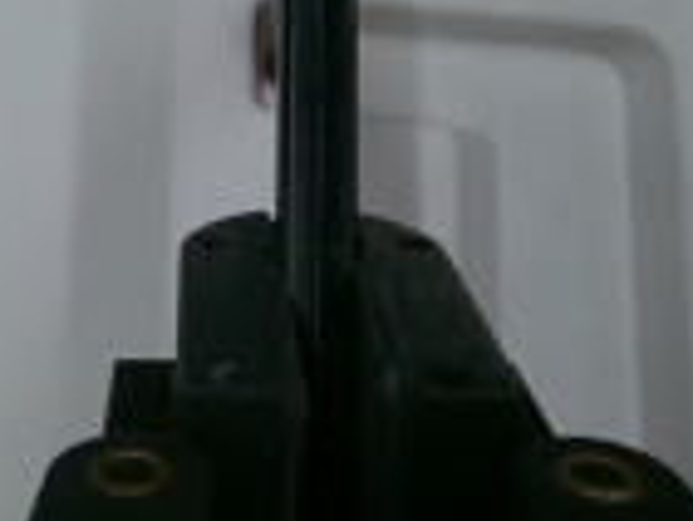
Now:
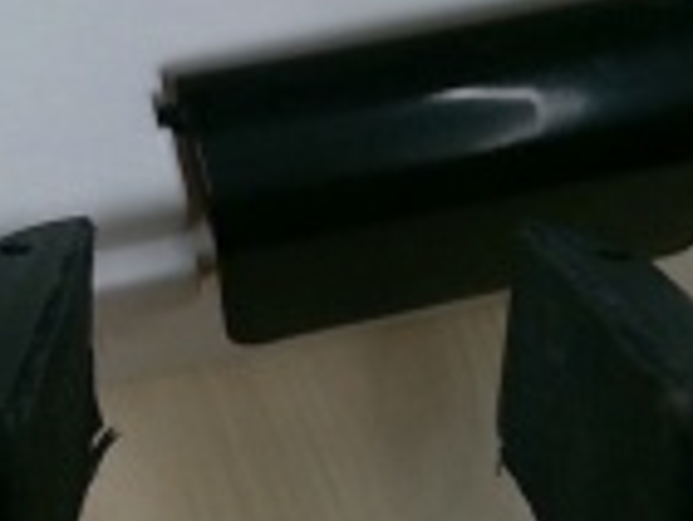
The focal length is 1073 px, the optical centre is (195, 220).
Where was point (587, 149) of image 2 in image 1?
out of view
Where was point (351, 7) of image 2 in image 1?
out of view
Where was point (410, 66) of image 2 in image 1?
out of view
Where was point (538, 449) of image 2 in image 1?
on the gripper
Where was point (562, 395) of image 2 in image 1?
on the gripper
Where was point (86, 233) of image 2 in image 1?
on the gripper
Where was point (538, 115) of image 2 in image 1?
out of view
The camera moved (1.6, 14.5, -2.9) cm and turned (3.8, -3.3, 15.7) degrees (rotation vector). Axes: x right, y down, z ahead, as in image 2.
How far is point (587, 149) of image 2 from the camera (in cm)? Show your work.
In image 1: out of view, so can't triangulate
Estimated depth ≈ 12.8 cm
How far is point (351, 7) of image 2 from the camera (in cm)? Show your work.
In image 1: out of view, so can't triangulate
Estimated depth ≈ 13.0 cm
